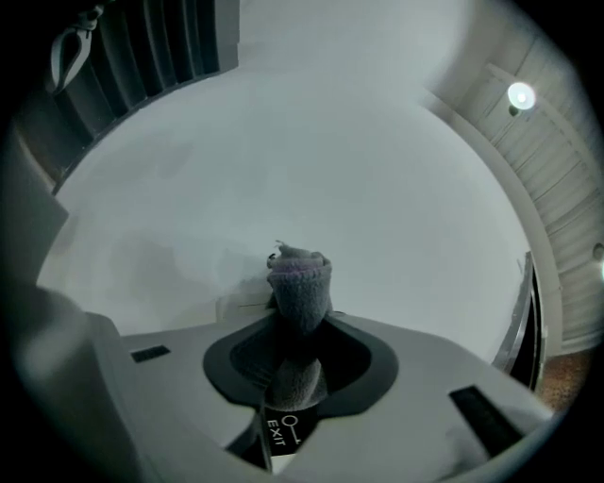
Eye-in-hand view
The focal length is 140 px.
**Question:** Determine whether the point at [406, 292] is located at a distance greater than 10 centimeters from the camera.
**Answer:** yes

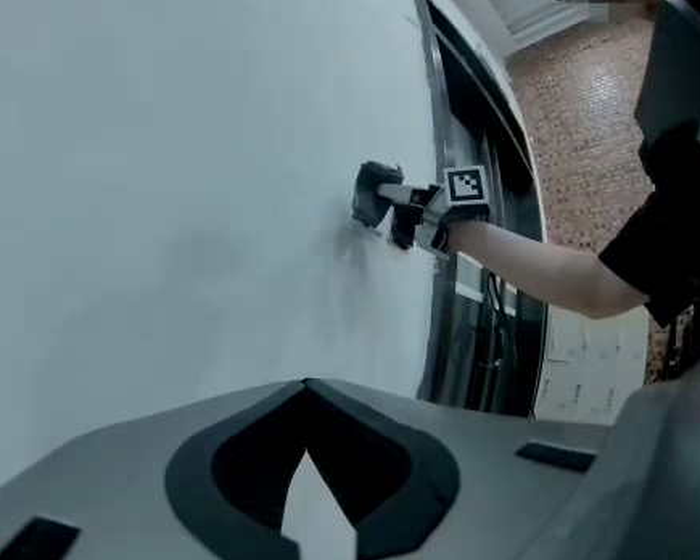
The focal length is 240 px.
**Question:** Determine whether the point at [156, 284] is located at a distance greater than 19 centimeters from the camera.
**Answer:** yes

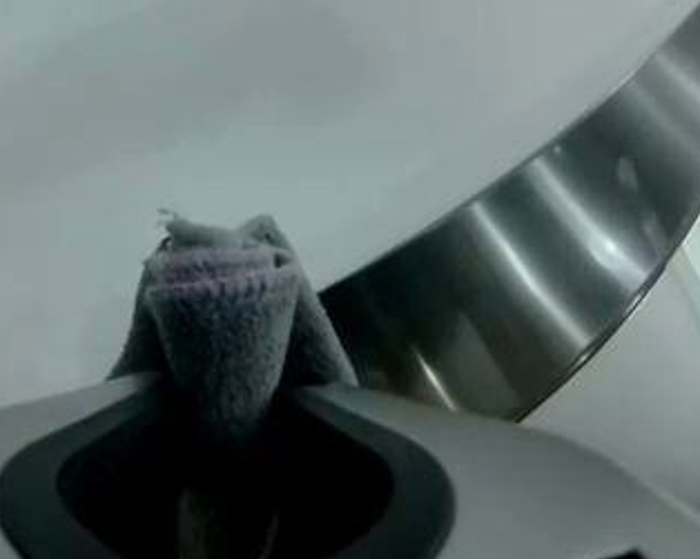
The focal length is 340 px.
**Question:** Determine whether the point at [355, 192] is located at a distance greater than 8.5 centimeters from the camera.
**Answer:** yes

